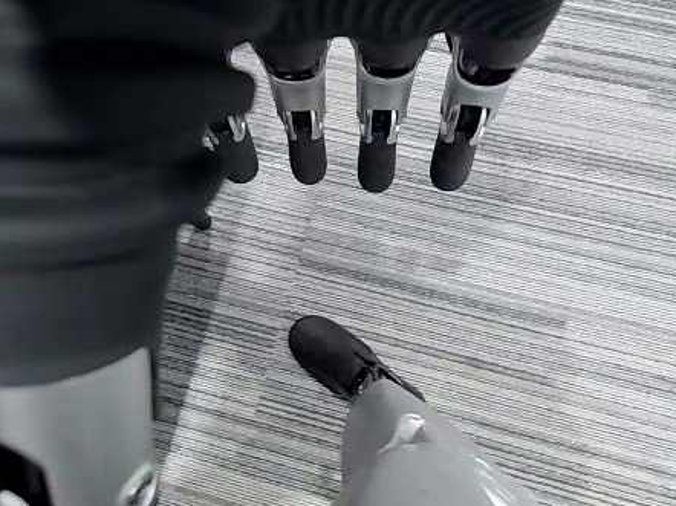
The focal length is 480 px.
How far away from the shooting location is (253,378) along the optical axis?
578mm

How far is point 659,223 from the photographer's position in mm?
606

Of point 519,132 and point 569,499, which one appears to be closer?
point 569,499

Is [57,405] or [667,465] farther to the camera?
[667,465]

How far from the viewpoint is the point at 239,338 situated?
1.944 feet

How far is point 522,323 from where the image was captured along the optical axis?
1.909 ft

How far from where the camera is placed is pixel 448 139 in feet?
0.510

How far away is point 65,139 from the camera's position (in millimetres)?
57

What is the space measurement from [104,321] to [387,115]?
122 millimetres

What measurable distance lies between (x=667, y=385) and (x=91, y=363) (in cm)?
65.7

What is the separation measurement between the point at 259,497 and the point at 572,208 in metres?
0.522

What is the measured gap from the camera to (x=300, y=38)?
9.2 centimetres

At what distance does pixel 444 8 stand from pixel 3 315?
3.11 inches

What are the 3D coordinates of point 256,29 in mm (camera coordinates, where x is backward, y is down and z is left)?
(-71, -31, 11)

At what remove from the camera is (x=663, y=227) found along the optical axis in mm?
606

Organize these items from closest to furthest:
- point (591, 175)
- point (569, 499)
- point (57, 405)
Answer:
point (57, 405) < point (569, 499) < point (591, 175)

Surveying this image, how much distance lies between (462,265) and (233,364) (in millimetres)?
311

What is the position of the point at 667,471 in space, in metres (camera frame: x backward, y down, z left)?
(-0.531, 0.249, -0.375)

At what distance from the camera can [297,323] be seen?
584 millimetres

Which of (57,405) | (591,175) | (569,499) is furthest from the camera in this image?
(591,175)

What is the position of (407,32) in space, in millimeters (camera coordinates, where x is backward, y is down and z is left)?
(-86, -37, -12)
